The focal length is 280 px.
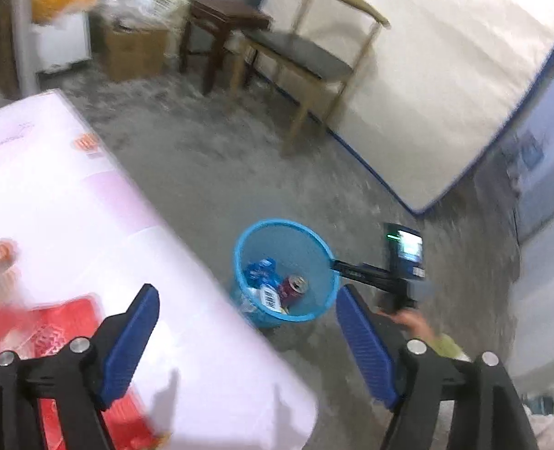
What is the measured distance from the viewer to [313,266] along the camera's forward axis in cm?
71.5

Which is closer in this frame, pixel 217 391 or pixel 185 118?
pixel 217 391

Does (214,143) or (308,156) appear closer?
(214,143)

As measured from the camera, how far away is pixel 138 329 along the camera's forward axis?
0.085 meters

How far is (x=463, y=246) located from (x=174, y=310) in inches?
65.27

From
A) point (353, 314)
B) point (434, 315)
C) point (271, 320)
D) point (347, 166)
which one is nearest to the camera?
point (353, 314)

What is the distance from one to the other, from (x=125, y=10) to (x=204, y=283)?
1.440 m

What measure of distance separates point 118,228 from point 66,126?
0.199m

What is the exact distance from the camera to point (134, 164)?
2.826ft

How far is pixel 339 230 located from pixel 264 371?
0.846m

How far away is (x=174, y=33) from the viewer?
120.9 centimetres

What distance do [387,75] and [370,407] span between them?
1.283 meters

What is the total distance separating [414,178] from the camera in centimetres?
122.8

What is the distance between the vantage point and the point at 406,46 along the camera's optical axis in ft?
3.137

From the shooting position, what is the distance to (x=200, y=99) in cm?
120.1

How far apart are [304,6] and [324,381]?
1.441 meters

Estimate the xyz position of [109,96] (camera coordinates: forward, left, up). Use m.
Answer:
(1.009, 0.735, 0.579)

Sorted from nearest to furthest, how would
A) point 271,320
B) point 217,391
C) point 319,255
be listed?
point 217,391 → point 271,320 → point 319,255

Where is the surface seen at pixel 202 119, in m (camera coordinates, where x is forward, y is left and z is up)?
(1.117, 0.311, 0.450)

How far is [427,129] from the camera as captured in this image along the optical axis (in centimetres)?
108.2

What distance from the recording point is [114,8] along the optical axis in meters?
0.932

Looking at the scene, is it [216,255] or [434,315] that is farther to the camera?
[434,315]

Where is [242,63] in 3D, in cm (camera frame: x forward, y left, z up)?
(101.5, 12.7, 65.7)
